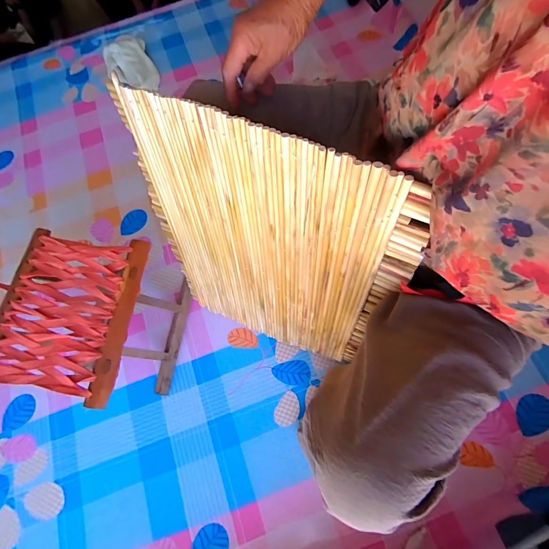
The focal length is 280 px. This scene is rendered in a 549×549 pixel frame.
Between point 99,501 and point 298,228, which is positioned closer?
point 298,228

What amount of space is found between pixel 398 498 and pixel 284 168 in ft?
1.049

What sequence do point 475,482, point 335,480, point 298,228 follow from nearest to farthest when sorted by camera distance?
point 335,480, point 298,228, point 475,482

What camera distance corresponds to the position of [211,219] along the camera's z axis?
0.455 metres

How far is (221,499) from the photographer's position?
0.596 meters

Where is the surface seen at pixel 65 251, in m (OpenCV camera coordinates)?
(-0.380, -0.042, 0.514)

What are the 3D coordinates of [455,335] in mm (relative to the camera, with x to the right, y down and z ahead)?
(185, 63, 289)

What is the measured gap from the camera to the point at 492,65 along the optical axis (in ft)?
0.544

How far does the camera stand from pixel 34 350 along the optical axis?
1.521 ft

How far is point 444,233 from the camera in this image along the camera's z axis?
0.239m

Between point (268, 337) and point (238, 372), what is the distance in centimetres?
10.7

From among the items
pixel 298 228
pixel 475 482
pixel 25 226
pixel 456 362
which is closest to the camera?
pixel 456 362

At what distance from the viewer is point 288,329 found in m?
0.623

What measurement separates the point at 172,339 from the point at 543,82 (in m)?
0.705

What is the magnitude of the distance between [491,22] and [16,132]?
1.285m

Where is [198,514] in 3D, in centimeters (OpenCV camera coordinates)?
(-15.7, 49.7, 58.4)

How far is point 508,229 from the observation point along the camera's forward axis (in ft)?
0.651

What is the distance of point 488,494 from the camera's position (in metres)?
0.568

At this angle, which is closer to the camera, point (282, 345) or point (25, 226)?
point (282, 345)

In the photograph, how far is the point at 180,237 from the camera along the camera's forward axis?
1.791 ft

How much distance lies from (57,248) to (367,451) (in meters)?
0.585

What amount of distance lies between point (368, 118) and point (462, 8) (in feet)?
0.669

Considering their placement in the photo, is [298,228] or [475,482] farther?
[475,482]
